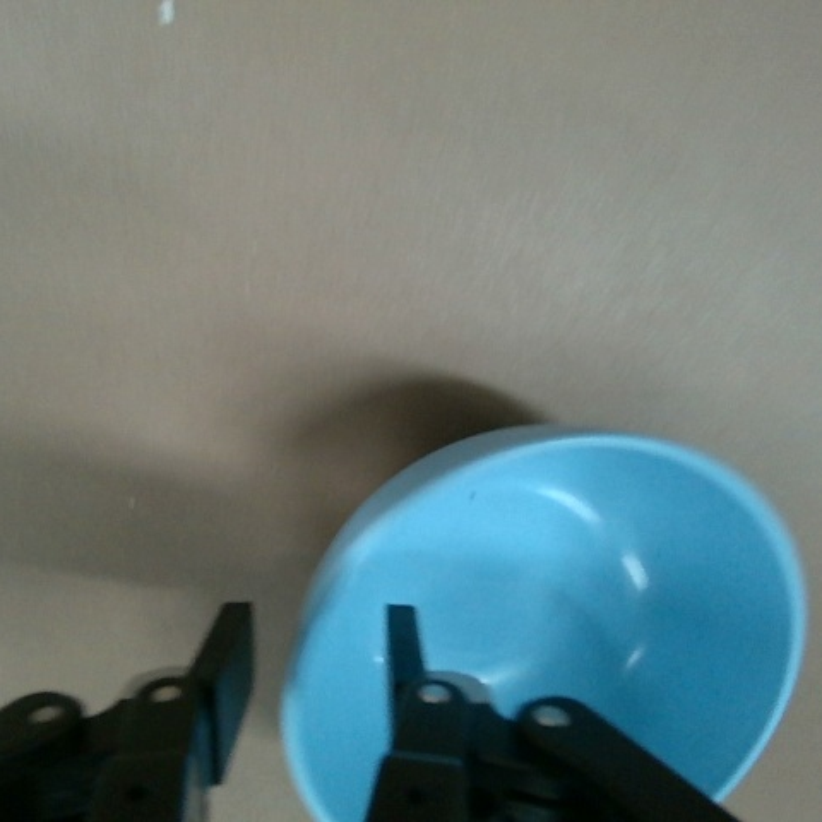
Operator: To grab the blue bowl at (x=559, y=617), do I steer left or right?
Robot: right
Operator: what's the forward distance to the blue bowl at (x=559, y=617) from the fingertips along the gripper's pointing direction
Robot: 38 millimetres
